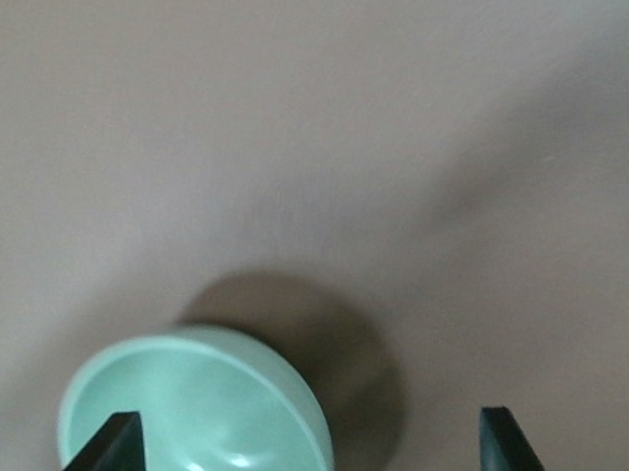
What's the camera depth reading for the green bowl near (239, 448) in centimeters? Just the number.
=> 29.2
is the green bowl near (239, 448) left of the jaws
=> yes
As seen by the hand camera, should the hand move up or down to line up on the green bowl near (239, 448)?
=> down
